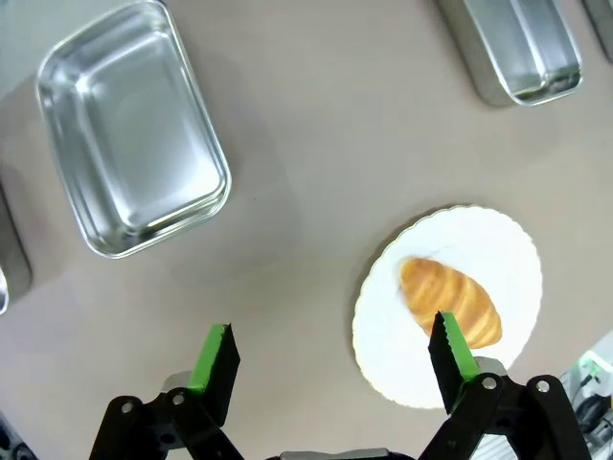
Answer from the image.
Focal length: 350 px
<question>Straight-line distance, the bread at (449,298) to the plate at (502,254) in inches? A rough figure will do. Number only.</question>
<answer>3</answer>
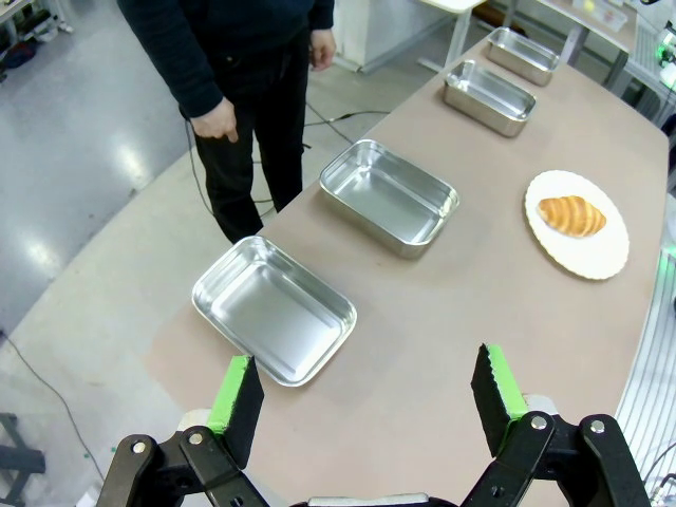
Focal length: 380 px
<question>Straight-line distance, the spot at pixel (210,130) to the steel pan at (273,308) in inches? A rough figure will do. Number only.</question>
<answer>18</answer>
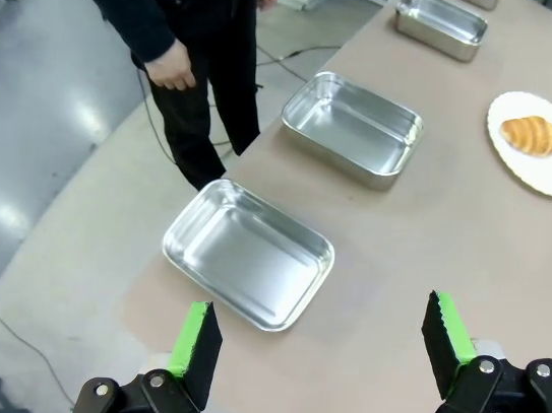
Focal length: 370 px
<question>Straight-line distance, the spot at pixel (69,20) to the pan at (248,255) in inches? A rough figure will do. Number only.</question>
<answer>110</answer>
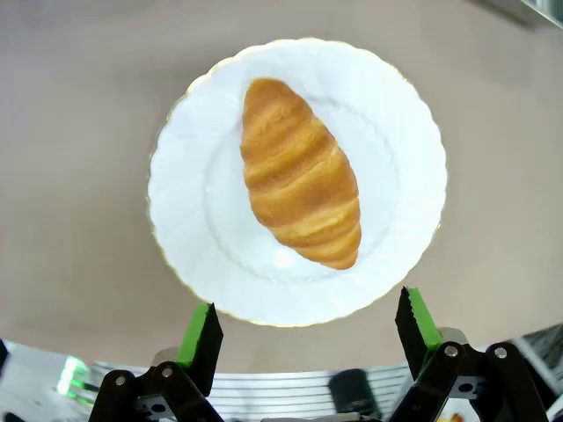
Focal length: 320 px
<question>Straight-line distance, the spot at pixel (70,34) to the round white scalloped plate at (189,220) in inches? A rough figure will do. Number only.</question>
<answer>7</answer>
